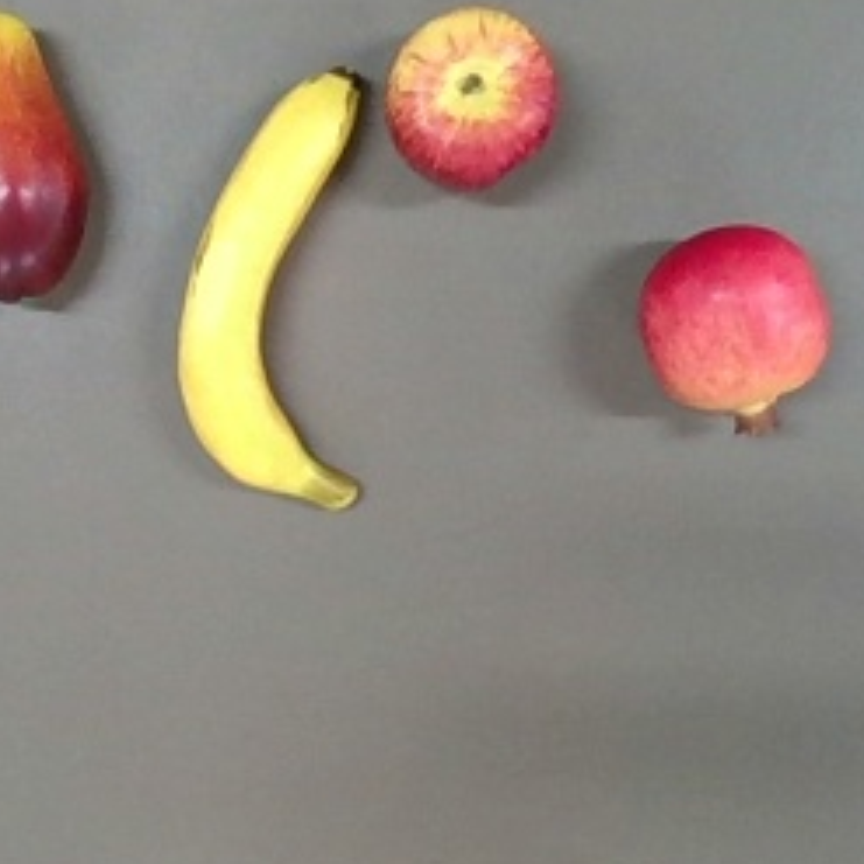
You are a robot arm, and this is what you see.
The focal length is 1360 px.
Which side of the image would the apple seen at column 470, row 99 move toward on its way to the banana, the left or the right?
left
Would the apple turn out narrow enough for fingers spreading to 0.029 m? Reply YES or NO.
NO
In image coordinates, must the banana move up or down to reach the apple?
up
